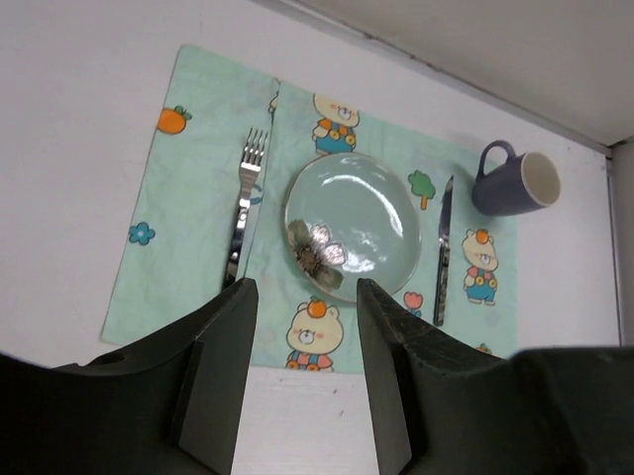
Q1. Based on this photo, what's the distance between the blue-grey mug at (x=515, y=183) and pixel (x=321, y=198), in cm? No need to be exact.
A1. 27 cm

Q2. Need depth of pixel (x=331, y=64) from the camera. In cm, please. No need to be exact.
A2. 55 cm

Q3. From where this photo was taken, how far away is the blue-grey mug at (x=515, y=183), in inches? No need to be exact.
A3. 21 in

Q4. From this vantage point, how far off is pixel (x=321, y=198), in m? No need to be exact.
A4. 0.50 m

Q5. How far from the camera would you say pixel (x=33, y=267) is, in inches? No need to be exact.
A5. 14 in

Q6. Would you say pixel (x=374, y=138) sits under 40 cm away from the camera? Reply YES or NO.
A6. NO

